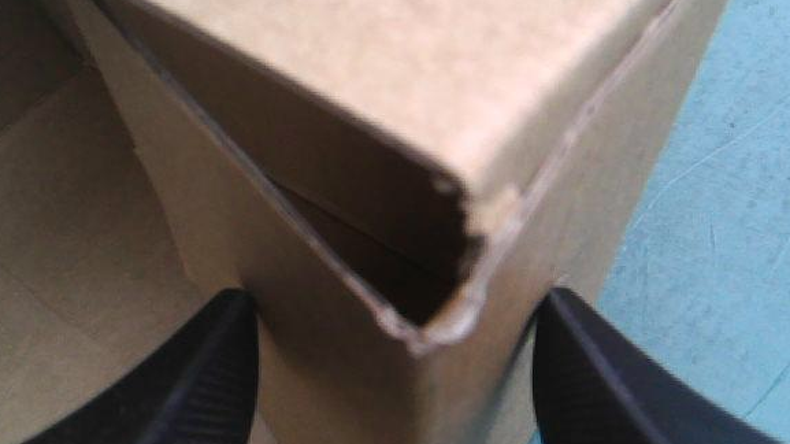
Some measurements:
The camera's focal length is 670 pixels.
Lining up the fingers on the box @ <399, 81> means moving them 0 cm right and 6 cm up.
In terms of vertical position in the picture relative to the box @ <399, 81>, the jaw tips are further down.
